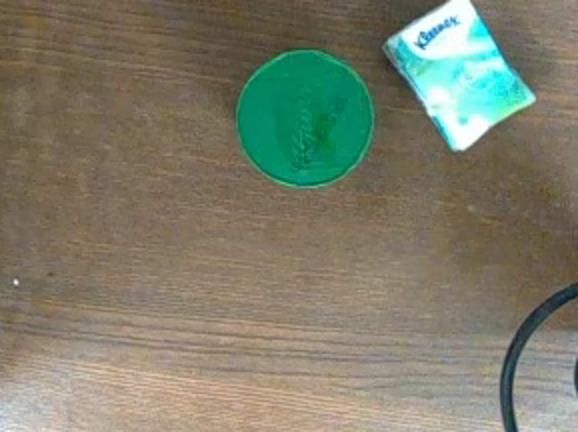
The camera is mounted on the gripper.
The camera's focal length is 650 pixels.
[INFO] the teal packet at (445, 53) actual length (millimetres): 71
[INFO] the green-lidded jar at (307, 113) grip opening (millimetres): 65
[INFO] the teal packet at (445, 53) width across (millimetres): 50
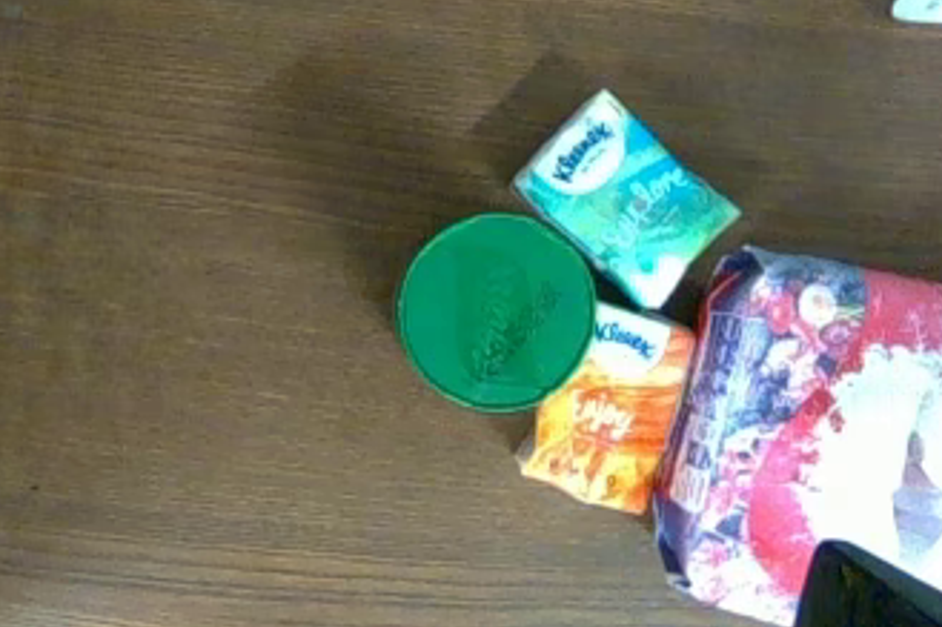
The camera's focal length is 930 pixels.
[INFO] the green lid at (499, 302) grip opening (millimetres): 65
